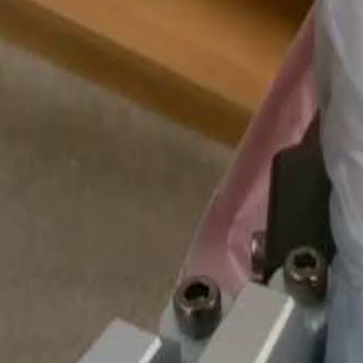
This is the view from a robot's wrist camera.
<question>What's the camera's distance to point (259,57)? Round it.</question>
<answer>46 cm</answer>
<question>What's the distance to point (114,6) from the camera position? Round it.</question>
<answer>44 cm</answer>
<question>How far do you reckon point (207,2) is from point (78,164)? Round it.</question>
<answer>15 cm</answer>
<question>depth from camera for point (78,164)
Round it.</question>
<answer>46 cm</answer>
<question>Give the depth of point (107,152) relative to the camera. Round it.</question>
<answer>47 cm</answer>
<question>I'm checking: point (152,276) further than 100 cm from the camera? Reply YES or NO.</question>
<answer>NO</answer>
